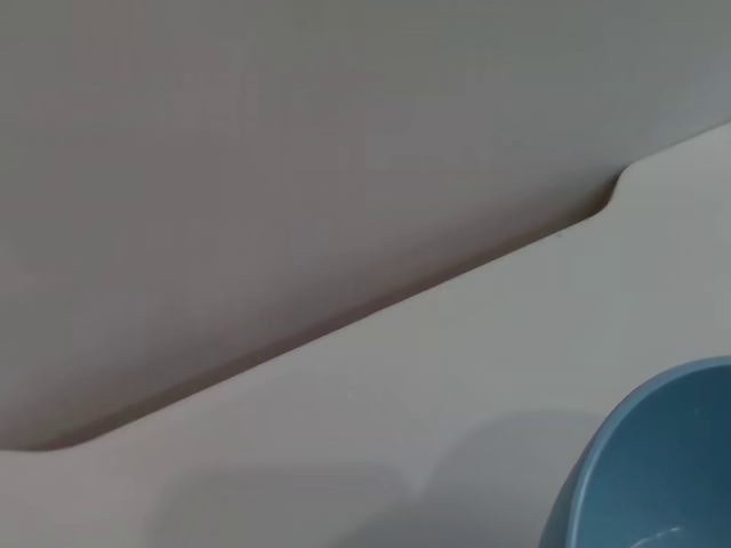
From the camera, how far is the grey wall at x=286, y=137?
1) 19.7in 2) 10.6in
2) 10.6in
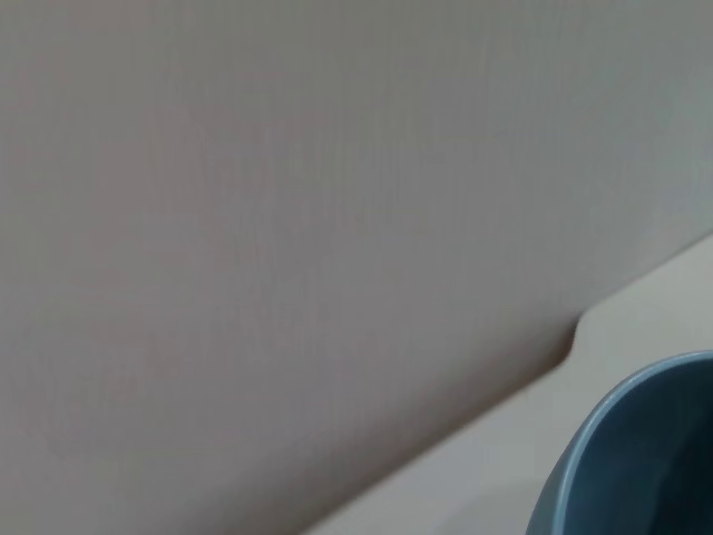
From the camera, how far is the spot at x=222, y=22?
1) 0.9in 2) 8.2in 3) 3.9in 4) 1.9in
2) 8.2in
